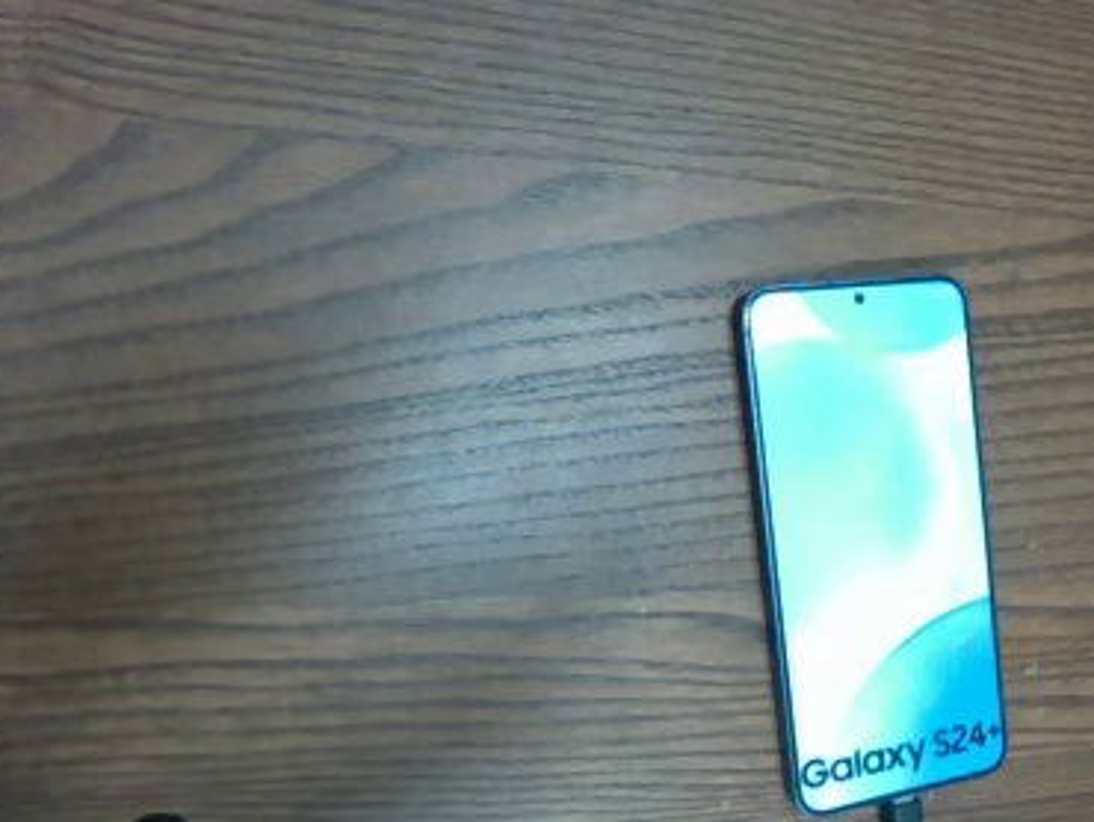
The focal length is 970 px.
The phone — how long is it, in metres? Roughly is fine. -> 0.16 metres
